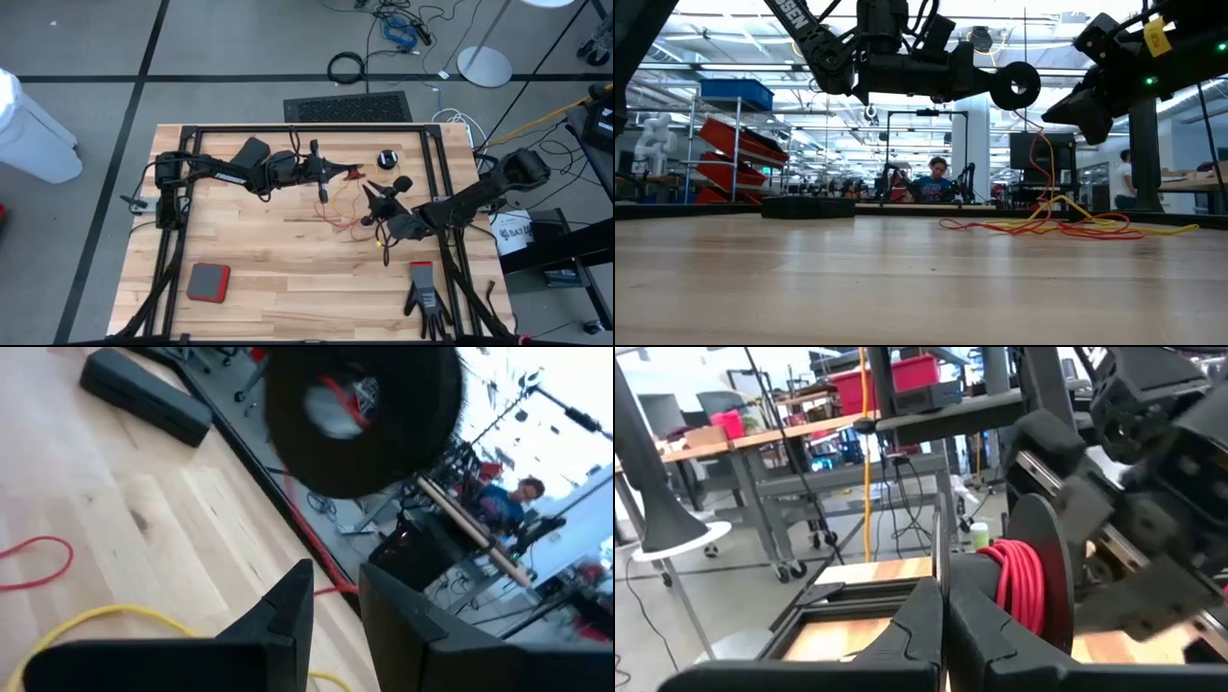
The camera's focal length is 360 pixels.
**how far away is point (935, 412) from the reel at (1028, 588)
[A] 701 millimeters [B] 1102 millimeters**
A

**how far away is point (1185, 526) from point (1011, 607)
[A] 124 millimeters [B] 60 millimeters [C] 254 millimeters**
A

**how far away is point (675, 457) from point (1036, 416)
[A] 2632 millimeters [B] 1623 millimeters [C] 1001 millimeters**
A

